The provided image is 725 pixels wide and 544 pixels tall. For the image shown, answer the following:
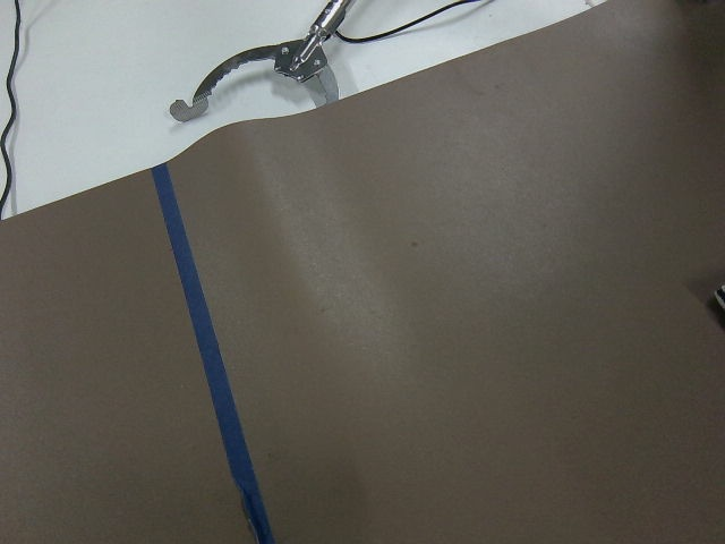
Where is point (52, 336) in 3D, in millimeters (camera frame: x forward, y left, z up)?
(283, 167, -33)

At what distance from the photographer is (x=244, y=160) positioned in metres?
0.321

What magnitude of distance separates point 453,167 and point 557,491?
0.180 meters

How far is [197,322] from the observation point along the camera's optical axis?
279mm

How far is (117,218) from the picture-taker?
1.026 feet

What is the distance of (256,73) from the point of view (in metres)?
0.500

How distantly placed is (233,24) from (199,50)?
0.046 meters

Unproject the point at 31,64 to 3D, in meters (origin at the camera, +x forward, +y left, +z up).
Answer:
(0.532, 0.337, 0.214)

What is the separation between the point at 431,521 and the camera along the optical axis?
0.749 ft

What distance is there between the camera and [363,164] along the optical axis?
31.6 centimetres

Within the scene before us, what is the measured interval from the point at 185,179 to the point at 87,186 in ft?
0.627

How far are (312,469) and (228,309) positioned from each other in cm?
9.4

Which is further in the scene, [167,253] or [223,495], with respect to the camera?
[167,253]

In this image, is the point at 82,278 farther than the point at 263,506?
Yes

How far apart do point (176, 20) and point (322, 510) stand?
1.674 feet

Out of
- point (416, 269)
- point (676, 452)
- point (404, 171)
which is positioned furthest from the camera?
point (404, 171)

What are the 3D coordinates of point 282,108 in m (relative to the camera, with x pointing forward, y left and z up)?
(0.481, 0.073, 0.152)

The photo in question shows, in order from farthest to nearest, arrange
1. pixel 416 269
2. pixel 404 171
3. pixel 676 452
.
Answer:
pixel 404 171 > pixel 416 269 > pixel 676 452

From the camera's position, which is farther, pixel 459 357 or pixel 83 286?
pixel 83 286

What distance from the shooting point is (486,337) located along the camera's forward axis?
26.3 centimetres

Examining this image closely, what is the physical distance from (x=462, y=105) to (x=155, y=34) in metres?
0.370

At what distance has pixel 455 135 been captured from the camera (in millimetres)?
320

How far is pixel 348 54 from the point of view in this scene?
50.6 centimetres
